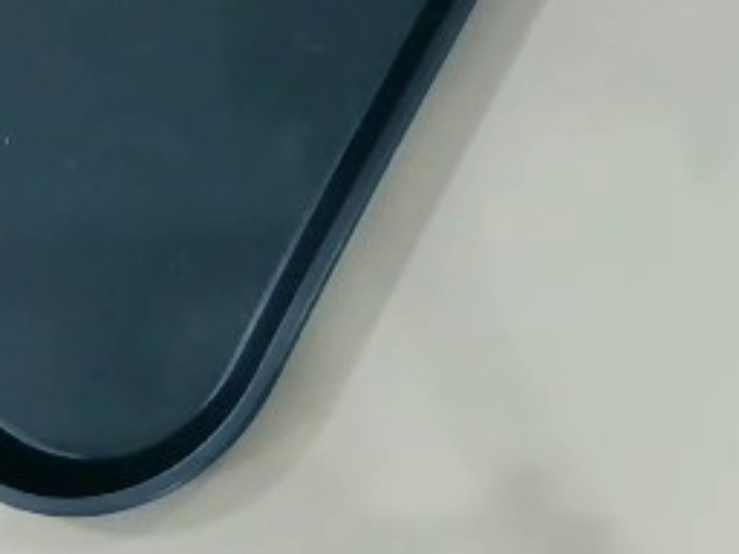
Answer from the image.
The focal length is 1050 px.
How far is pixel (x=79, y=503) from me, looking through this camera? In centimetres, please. 24.9 cm
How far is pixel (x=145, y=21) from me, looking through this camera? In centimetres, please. 28.2 cm
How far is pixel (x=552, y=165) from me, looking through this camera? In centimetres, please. 25.8 cm
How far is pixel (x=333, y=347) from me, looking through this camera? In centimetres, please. 25.9 cm
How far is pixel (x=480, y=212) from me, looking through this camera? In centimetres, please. 25.9 cm
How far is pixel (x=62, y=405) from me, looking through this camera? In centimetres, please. 26.5 cm
